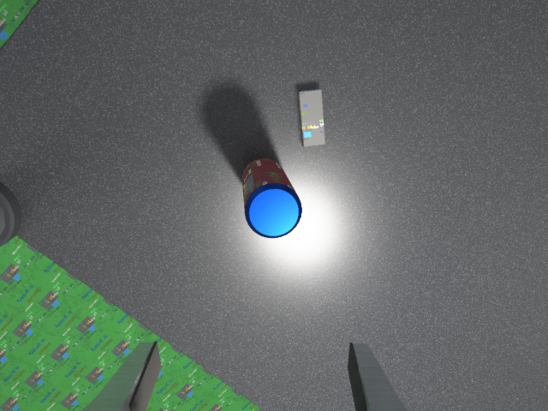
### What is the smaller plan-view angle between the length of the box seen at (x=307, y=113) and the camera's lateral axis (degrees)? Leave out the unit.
84

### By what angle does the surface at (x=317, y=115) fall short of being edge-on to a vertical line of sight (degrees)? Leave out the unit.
90

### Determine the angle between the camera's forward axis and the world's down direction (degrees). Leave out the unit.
18

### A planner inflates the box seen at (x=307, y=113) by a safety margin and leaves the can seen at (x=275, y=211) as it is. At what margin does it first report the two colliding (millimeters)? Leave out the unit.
35

